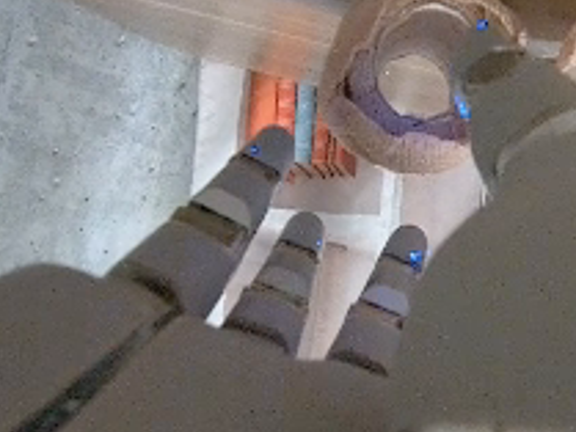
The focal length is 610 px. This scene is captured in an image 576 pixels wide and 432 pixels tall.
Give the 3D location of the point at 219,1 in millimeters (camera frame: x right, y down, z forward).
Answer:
(-32, -102, 330)

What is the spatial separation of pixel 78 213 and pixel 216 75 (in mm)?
161

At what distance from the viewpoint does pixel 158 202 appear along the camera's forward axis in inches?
25.38

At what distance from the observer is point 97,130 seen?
54.2 cm

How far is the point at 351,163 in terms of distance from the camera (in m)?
0.54

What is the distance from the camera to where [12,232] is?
491mm

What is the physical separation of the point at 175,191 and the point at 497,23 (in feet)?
1.66

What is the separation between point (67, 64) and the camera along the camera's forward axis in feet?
1.63

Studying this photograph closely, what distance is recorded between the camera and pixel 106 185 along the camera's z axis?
1.879 feet

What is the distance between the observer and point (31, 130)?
482mm

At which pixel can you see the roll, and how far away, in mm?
[409,64], 171 mm

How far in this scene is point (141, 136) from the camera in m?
0.59

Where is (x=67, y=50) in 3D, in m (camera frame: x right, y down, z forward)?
(-0.156, -0.112, 0.493)
